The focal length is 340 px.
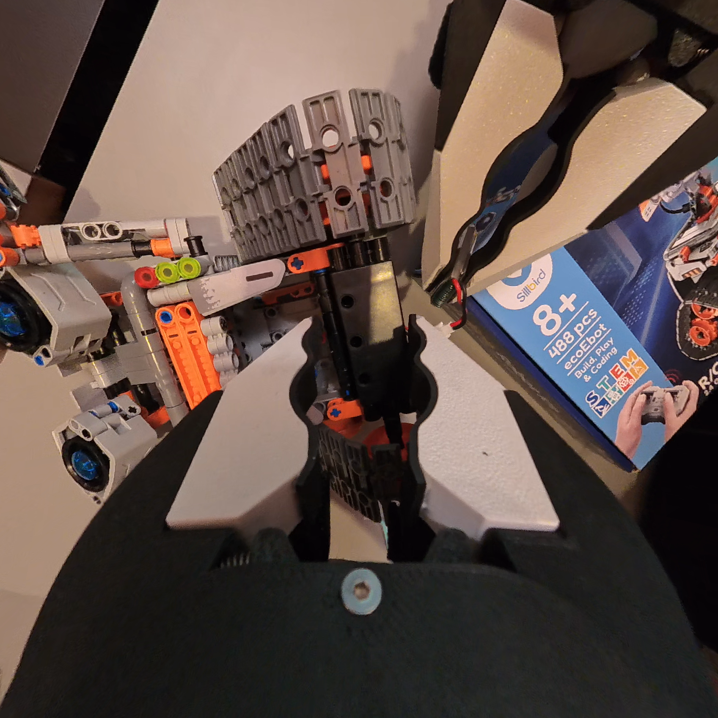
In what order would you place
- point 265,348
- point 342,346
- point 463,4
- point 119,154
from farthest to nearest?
point 119,154, point 265,348, point 342,346, point 463,4

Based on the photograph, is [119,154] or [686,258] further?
[686,258]

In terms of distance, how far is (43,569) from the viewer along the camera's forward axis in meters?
0.25

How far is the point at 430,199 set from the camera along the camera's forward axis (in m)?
0.14

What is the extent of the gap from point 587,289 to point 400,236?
0.12 meters

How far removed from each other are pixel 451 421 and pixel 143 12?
0.27 meters

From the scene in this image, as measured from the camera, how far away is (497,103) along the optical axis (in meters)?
0.10

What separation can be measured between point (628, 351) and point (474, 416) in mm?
214

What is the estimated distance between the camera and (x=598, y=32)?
9.7cm

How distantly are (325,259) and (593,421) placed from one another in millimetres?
227

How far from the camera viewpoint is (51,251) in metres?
0.14

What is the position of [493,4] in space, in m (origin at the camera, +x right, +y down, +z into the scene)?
(0.037, -0.097, 0.091)

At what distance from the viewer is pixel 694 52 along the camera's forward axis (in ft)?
0.29

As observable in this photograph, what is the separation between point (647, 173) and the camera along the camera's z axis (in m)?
0.11

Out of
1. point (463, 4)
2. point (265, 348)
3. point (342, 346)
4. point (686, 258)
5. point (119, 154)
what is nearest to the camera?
point (463, 4)

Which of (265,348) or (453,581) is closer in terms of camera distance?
(453,581)

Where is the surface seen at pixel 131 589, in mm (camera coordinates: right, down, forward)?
(-35, 36, 54)

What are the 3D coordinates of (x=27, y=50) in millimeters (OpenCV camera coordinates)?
(-171, -160, 178)

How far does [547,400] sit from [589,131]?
0.20 metres

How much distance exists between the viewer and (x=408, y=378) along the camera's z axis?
0.464 ft

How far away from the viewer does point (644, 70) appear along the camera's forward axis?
10.2 cm

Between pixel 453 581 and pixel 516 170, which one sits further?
pixel 516 170

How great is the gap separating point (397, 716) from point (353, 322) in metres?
0.11
